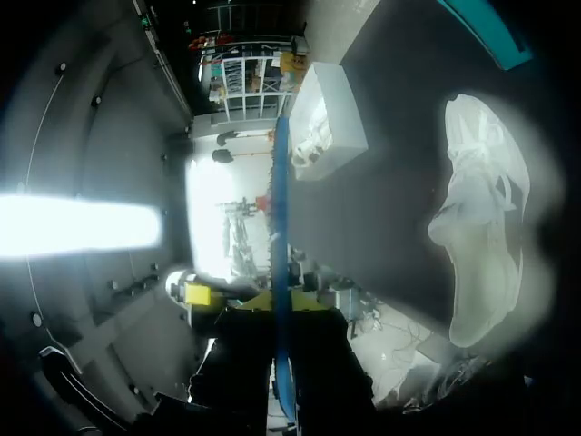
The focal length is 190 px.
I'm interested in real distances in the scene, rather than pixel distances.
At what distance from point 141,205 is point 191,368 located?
420.3 centimetres

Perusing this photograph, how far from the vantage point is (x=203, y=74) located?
12.711ft

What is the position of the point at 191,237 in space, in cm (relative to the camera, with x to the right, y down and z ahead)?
(-236.4, 44.1, 447.1)

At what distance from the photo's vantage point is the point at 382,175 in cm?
38.6

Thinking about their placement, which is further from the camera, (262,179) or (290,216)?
(262,179)

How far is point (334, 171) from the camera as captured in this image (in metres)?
0.634

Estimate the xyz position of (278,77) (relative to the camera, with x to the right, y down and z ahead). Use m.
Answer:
(-0.118, -2.869, 3.091)

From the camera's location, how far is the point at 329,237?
749mm

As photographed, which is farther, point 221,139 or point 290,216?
point 221,139

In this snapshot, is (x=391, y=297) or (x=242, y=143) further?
(x=242, y=143)

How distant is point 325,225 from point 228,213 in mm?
1127

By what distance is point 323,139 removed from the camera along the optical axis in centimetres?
52.3

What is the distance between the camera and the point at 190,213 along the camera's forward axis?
4.498 m

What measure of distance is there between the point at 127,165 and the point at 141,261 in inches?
70.00

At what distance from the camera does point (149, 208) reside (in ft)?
11.091

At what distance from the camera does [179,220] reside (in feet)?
14.610

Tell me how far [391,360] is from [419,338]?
1.721ft
